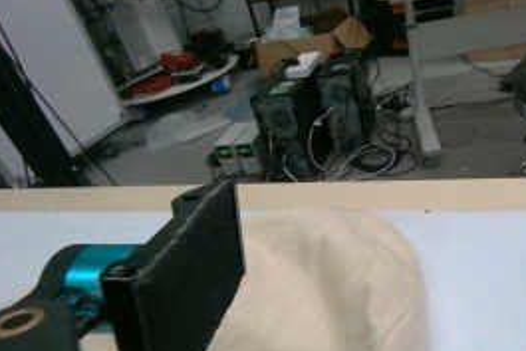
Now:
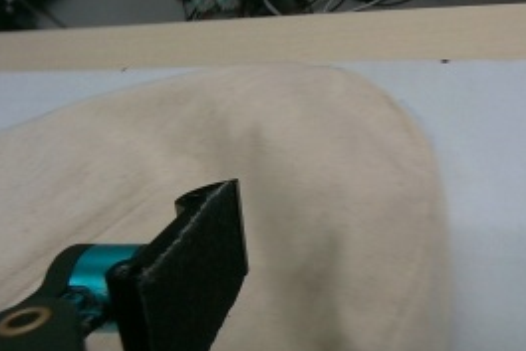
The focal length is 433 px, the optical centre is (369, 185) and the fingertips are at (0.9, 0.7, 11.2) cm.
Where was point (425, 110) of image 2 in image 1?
[416, 237]
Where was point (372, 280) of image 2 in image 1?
[386, 304]
